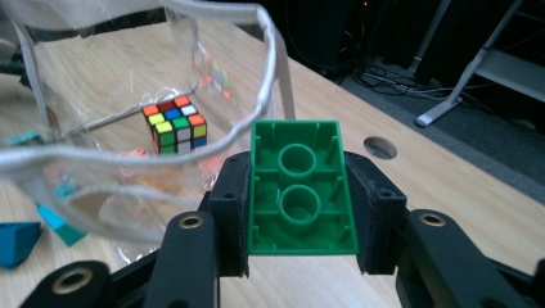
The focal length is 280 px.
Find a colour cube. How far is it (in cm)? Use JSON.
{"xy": [175, 119], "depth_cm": 30.9}
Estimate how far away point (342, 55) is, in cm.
175.5
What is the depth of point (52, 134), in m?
0.33
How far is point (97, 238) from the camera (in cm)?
26.4
